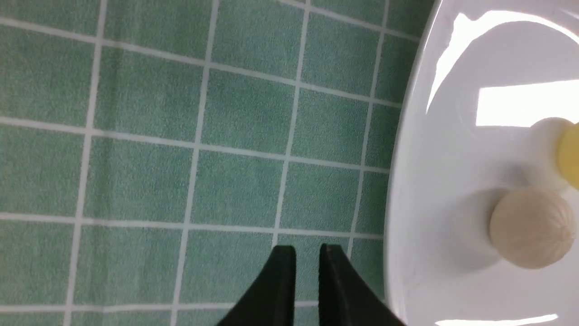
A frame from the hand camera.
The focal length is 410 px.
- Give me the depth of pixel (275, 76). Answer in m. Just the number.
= 0.210
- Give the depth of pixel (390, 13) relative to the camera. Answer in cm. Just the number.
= 23.4
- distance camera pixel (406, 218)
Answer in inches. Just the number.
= 9.5
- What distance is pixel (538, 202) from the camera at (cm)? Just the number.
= 25.8
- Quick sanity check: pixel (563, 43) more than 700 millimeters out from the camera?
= No.
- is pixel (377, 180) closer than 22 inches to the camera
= Yes.
